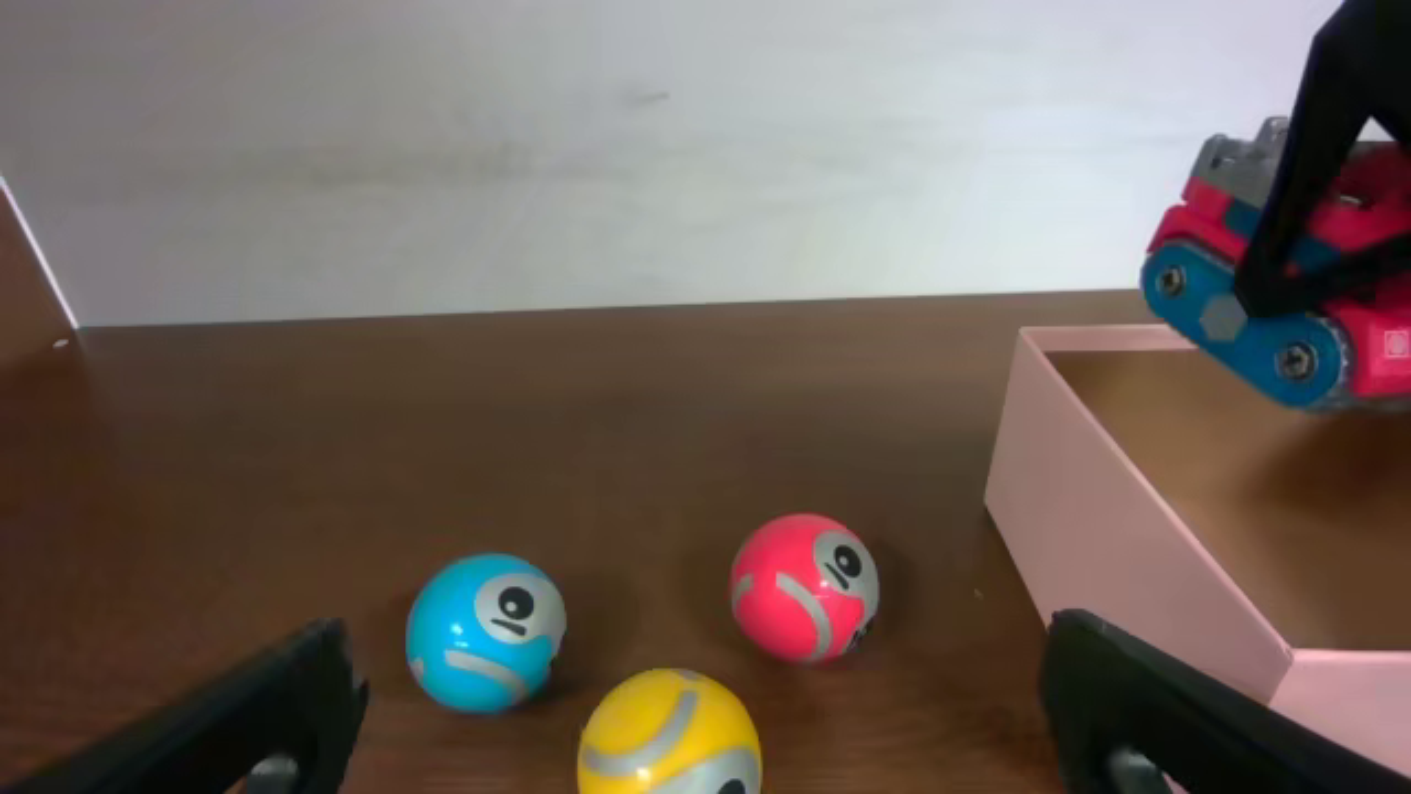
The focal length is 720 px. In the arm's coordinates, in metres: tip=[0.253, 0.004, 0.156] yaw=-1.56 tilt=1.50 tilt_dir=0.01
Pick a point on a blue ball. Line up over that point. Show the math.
Blue ball: at (488, 620)
Going straight down, the gripper lands: below the picture
Error right in the picture ≈ -0.080 m
Error up in the picture ≈ 0.113 m
Picture right, in the arm's axes = (cos(yaw), sin(yaw)) = (cos(-1.56), sin(-1.56)) = (0.011, -1.000)
Picture up, in the arm's axes = (-sin(yaw), cos(yaw)) = (1.000, 0.011)
Move = error right · picture right + error up · picture up = -0.080 · (0.011, -1.000) + 0.113 · (1.000, 0.011) = (0.112, 0.081) m
Goal = tip + move = (0.253, 0.004) + (0.112, 0.081) = (0.365, 0.085) m
Length of the move = √(0.112² + 0.081²) = 0.138 m
Lined up to begin with (within 0.02 m)? 0.138 ≥ 0.02, so no
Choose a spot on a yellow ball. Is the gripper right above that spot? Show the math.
Yellow ball: at (669, 742)
Going straight down, the gripper lands: below the picture
Error right in the picture ≈ -0.013 m
Error up in the picture ≈ 0.065 m
Picture right, in the arm's axes = (cos(yaw), sin(yaw)) = (cos(-1.56), sin(-1.56)) = (0.011, -1.000)
Picture up, in the arm's axes = (-sin(yaw), cos(yaw)) = (1.000, 0.011)
Move = error right · picture right + error up · picture up = -0.013 · (0.011, -1.000) + 0.065 · (1.000, 0.011) = (0.065, 0.014) m
Goal = tip + move = (0.253, 0.004) + (0.065, 0.014) = (0.318, 0.018) m
Length of the move = √(0.065² + 0.014²) = 0.066 m
Lined up (within 0.02 m)? 0.066 ≥ 0.02, so no
